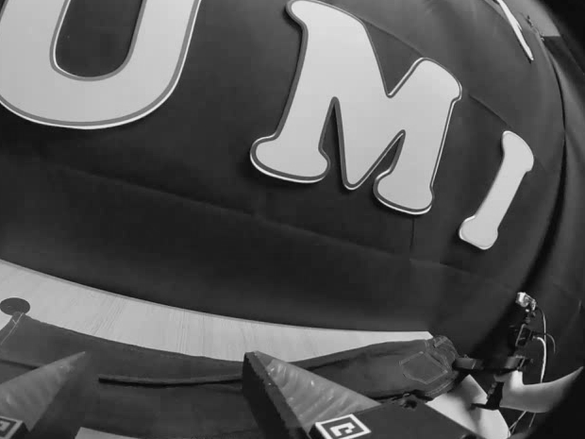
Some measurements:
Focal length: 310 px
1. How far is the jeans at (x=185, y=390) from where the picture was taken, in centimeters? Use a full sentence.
The camera's distance to the jeans at (x=185, y=390) comes out to 33.4 cm.
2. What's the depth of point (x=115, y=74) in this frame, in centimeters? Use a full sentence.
Point (x=115, y=74) appears at a camera distance of 28.5 cm.
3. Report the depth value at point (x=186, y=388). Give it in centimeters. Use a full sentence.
The depth of point (x=186, y=388) is 33.8 cm.
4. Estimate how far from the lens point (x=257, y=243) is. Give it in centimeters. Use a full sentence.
Point (x=257, y=243) lies at roughly 46.5 cm from the camera.
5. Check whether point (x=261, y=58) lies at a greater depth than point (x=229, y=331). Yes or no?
no
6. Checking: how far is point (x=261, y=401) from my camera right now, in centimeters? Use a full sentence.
Point (x=261, y=401) has a depth from the camera of 11.3 cm.
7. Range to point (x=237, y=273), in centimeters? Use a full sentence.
Point (x=237, y=273) appears at a camera distance of 49.2 cm.
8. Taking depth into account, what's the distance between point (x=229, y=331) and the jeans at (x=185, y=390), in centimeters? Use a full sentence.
Taking depth into account, point (x=229, y=331) and the jeans at (x=185, y=390) are 19.8 cm apart.
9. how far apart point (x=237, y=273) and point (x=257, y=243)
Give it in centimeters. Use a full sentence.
Going straight from point (x=237, y=273) to point (x=257, y=243) covers 7.5 cm.
